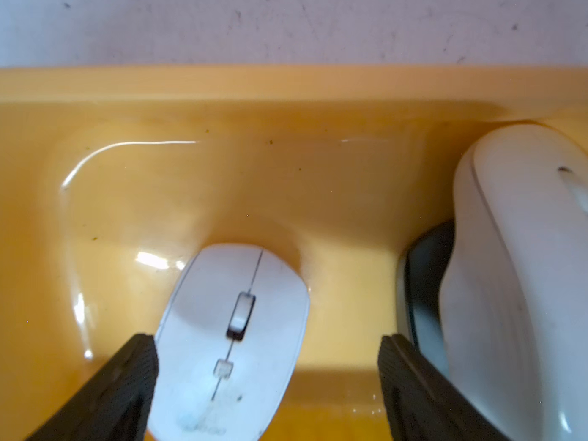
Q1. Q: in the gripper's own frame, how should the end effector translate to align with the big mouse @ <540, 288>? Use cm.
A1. right 7.1, up 3.1

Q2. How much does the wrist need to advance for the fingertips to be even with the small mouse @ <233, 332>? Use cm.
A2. 1.3

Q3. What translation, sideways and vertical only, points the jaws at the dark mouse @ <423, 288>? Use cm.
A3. right 5.7, up 0.4

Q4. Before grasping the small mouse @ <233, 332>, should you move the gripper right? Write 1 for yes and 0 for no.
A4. 0

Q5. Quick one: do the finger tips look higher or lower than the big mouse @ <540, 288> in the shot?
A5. lower

